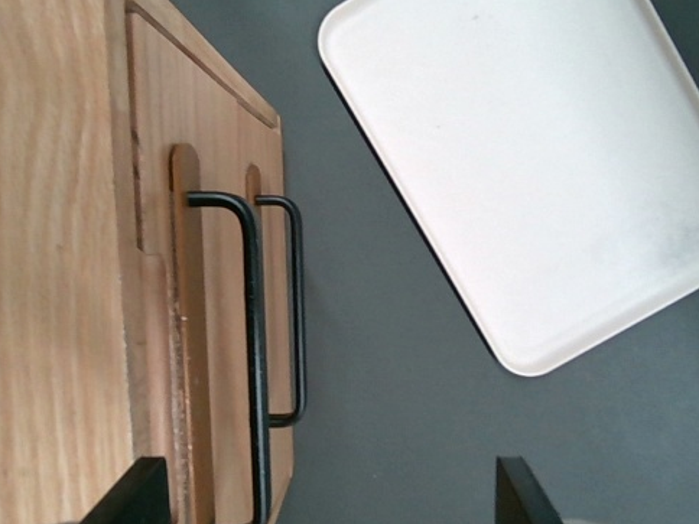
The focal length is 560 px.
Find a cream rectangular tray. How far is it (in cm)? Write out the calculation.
Position in the image: (509, 72)
Opposite edges: (408, 204), (677, 54)
Size in pixels = sqrt((677 - 408)^2 + (204 - 54)^2) = 308 px
Real size ≈ 26.9 cm
Distance = focal length * real size / size in pixels = 560 * 26.9 / 308 = 48.9 cm
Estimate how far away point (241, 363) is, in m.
0.341
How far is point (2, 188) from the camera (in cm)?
19.0
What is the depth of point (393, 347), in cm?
52.8
